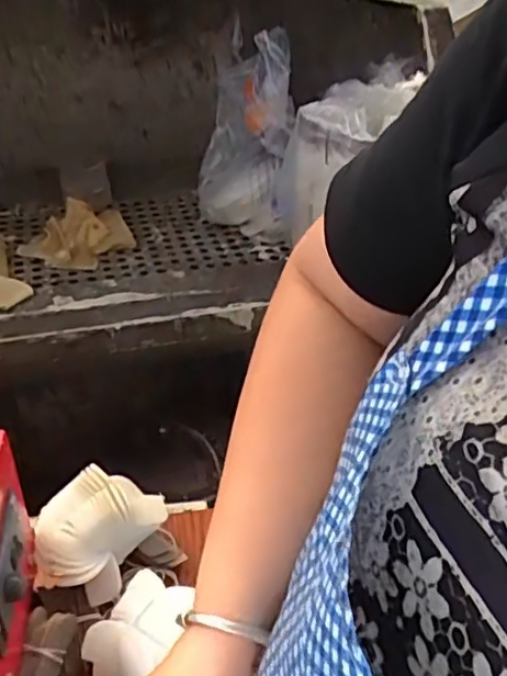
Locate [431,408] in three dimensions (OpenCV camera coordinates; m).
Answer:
(0.059, 0.024, 0.217)

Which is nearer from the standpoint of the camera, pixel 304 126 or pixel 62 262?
pixel 304 126

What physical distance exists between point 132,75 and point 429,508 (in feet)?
3.286

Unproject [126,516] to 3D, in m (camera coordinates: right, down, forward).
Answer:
(-0.109, 0.154, 0.560)

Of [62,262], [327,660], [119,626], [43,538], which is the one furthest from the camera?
[62,262]

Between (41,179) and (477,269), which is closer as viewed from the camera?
(477,269)

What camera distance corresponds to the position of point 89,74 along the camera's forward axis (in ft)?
3.412

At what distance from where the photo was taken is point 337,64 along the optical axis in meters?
1.094

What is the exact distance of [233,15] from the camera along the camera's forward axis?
983mm

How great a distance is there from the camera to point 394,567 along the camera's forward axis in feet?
0.705

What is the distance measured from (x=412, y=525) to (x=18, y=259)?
0.780 metres

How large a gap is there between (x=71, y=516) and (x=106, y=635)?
0.110m

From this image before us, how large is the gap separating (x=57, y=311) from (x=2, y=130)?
0.443 m

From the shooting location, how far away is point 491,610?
0.607 ft

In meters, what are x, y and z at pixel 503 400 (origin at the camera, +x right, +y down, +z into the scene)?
(0.076, 0.019, 0.198)

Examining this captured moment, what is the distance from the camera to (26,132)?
1.077m

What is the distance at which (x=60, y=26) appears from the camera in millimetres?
1008

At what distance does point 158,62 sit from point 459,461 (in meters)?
1.005

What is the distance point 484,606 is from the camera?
0.187m

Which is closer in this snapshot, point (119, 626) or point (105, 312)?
point (119, 626)

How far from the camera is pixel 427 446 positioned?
21.3 centimetres

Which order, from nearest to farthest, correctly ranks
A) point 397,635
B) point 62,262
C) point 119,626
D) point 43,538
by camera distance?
point 397,635 < point 119,626 < point 43,538 < point 62,262

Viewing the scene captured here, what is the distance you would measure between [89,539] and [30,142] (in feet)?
2.532
